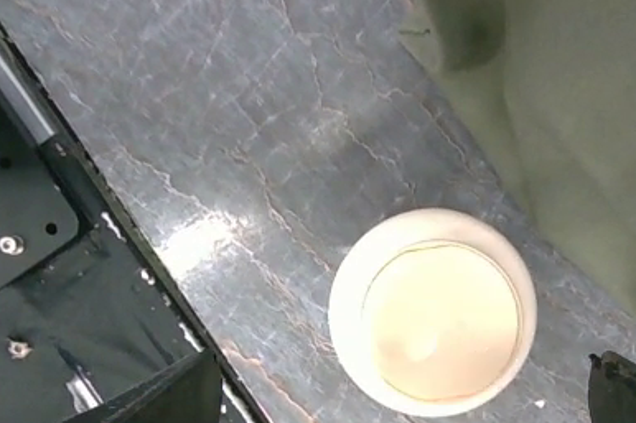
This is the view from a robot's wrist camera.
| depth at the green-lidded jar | No green-lidded jar visible. |
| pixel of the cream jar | x=432, y=311 |
